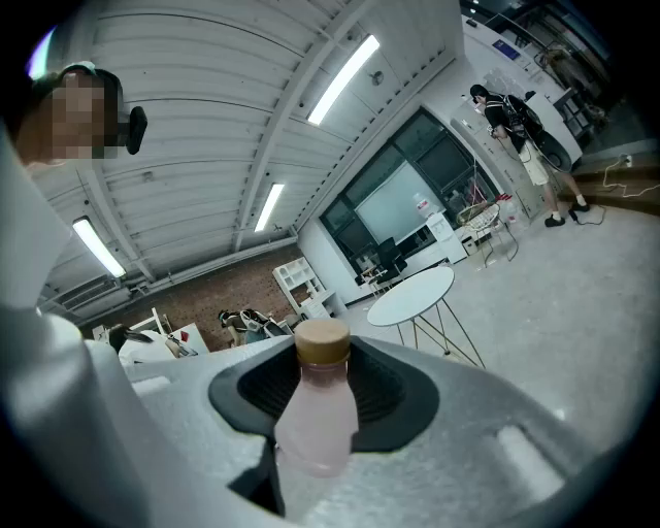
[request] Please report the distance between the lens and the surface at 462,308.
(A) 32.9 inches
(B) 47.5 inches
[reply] B
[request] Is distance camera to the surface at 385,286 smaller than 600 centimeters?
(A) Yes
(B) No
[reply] A
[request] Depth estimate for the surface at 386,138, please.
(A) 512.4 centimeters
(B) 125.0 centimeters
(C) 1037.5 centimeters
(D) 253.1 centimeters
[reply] D
